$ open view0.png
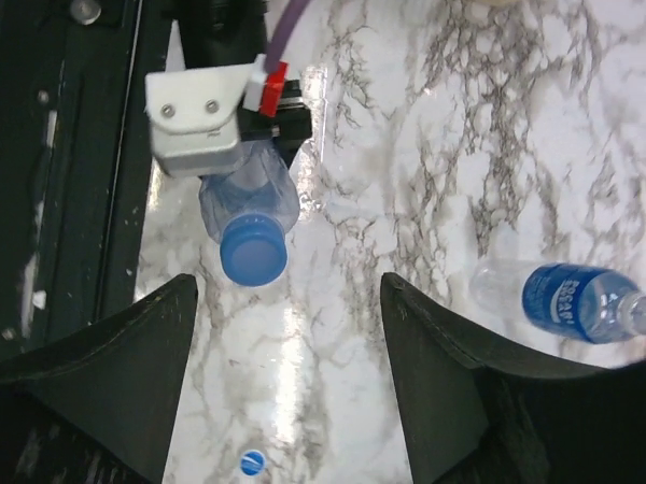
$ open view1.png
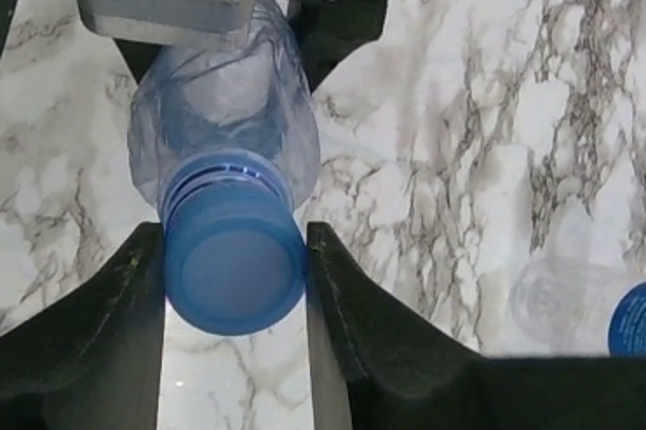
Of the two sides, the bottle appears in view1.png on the left.
